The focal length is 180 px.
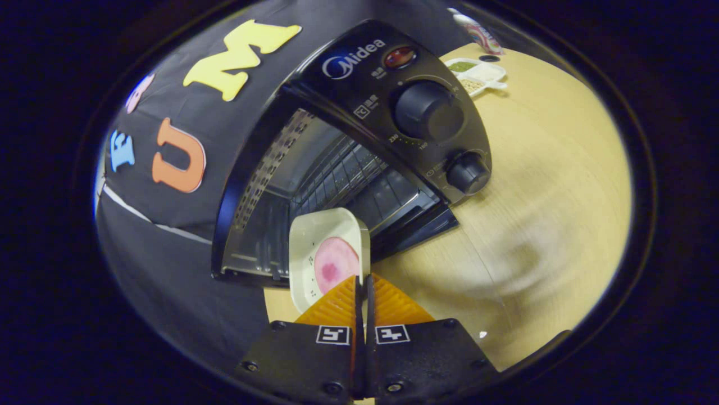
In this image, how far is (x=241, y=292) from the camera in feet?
2.25

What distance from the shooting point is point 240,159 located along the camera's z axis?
0.282 ft

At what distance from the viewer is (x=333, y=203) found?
292mm

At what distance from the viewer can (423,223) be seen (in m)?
0.19

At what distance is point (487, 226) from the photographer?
164 mm

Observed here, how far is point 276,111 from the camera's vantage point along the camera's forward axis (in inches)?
2.75

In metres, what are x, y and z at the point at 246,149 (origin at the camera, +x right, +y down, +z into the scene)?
(-0.064, -0.036, 0.083)

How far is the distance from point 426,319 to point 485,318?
0.13 meters

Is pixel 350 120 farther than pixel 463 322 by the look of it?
No

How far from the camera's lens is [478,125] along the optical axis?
0.09 m

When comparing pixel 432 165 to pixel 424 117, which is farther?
pixel 432 165

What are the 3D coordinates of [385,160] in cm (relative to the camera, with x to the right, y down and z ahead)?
(1.5, -3.3, 11.2)

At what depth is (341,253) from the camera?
0.17 m

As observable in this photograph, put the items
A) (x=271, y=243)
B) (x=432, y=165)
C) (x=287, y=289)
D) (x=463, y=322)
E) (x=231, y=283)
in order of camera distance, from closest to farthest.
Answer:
1. (x=432, y=165)
2. (x=463, y=322)
3. (x=231, y=283)
4. (x=287, y=289)
5. (x=271, y=243)

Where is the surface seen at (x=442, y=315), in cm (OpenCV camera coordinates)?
(9.7, 14.7, 16.1)

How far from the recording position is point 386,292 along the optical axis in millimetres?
112

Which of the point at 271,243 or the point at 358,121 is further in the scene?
the point at 271,243

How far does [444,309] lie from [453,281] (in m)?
0.04

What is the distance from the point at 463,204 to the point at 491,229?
4.9 cm

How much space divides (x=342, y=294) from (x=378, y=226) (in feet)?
0.38

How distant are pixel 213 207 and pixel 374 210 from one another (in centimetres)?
73.1

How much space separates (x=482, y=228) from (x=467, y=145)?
0.375 feet

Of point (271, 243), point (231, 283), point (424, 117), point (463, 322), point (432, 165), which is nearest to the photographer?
point (424, 117)
